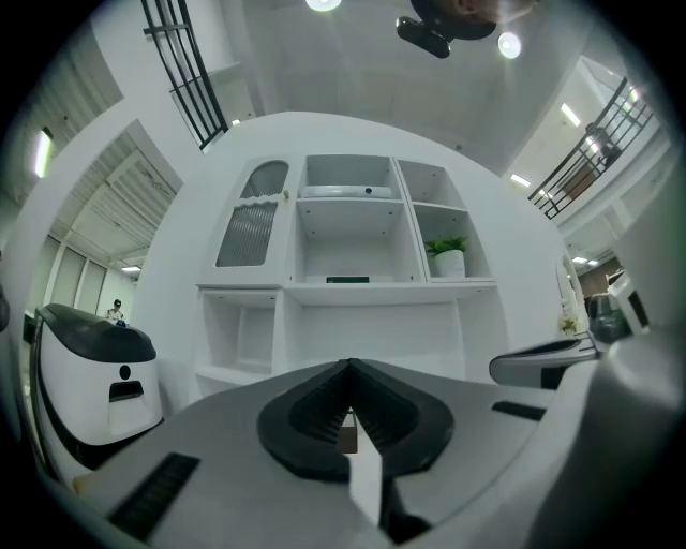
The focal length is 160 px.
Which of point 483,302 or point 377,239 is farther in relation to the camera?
point 377,239

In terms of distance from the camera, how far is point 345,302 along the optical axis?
1.940 ft

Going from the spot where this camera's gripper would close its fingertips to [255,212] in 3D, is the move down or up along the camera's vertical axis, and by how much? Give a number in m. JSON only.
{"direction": "up", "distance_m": 0.278}

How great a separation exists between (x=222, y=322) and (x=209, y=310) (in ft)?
0.258

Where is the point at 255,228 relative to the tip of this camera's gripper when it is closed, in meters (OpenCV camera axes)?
(-0.300, -0.211, 0.365)

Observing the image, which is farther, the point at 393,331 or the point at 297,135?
the point at 297,135

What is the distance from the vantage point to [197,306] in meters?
0.391

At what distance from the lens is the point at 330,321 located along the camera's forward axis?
621 mm

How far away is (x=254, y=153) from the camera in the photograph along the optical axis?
1053 millimetres

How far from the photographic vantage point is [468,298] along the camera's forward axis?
0.581 meters

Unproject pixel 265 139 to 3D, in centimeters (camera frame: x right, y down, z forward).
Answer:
(-75.5, -129.4, 115.8)

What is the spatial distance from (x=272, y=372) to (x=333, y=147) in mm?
1439

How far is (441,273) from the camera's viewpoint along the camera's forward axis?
19.84 inches

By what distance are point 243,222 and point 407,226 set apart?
561 mm

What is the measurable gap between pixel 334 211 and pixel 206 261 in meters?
0.478

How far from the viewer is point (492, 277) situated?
441mm

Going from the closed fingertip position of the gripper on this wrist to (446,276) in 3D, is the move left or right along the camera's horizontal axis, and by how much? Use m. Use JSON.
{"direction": "right", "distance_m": 0.323}

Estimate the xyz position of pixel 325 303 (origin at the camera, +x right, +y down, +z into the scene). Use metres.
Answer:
(-0.078, 0.102, 0.609)

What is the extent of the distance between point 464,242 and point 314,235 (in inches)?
25.63

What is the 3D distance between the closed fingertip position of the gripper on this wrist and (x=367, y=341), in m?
0.529

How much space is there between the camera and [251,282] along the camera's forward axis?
15.88 inches

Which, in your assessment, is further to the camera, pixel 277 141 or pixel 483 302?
pixel 277 141

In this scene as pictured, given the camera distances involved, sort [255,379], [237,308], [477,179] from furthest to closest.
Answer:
[477,179] > [237,308] > [255,379]

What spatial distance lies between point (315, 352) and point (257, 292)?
321mm

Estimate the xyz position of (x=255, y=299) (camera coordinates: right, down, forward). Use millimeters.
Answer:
(-288, 72, 476)

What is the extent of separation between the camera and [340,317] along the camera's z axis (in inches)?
24.67

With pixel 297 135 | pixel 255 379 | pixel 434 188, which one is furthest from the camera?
pixel 297 135
